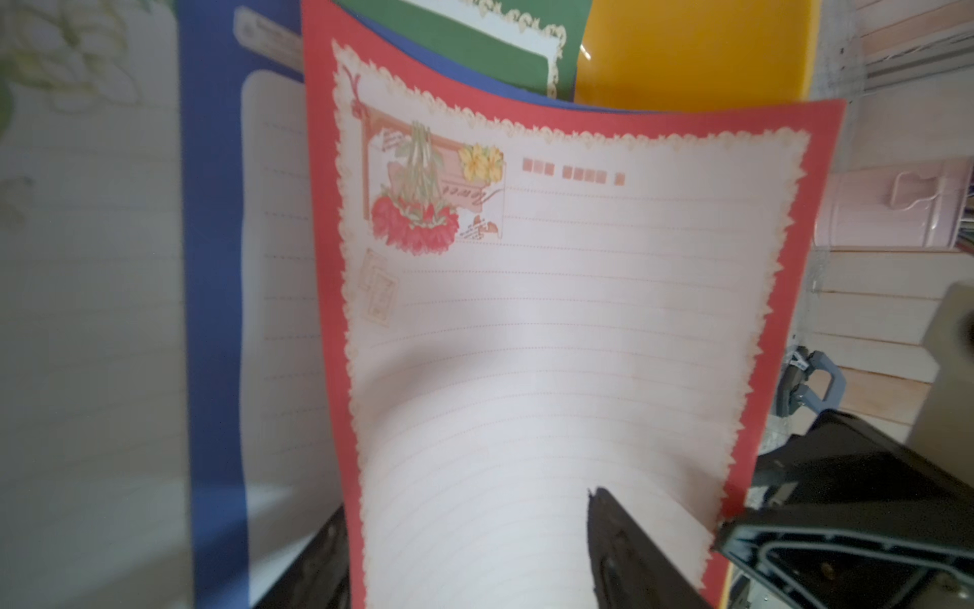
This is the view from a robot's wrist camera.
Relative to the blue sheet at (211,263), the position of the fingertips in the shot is lower.
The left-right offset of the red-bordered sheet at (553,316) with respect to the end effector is 28mm right.
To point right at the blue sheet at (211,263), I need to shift 57mm left and 64mm up.
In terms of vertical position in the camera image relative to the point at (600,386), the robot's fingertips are further down.
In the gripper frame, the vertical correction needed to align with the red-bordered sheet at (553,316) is 30mm up.
